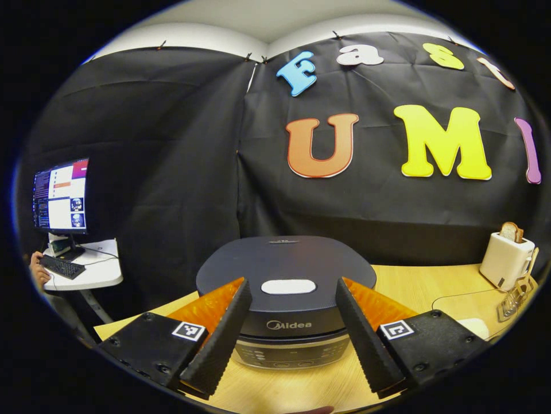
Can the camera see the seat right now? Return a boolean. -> False
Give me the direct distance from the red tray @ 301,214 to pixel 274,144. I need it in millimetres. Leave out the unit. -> No red tray in view.
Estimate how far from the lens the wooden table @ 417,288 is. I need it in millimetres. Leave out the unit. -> 319
